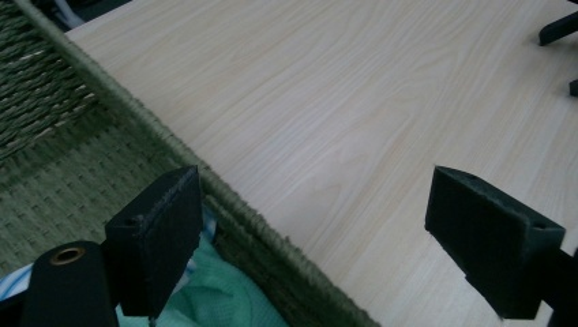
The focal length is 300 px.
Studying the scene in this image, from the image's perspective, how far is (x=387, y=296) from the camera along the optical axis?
217 mm

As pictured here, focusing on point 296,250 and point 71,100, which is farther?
point 71,100

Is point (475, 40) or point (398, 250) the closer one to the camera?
point (398, 250)

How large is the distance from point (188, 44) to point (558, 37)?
0.44 m

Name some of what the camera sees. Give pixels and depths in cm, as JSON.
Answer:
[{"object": "table", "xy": [327, 102], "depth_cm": 30.6}]

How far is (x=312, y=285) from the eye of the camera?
108 mm

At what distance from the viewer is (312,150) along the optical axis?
10.87 inches

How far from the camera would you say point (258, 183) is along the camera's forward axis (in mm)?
258

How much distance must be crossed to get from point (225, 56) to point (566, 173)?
0.36 metres

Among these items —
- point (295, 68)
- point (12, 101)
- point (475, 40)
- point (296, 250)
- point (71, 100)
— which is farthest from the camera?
point (475, 40)

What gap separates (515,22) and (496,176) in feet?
0.84

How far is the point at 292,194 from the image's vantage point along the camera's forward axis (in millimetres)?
254

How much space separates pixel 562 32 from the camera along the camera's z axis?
1.138ft

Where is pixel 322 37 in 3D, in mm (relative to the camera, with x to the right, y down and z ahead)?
(40, -154, 359)

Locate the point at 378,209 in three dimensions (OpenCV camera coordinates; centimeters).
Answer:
(7.5, 3.8, 25.0)

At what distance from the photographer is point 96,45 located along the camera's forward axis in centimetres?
33.9

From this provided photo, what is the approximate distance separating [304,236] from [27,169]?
24.2 cm

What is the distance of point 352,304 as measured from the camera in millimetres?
102
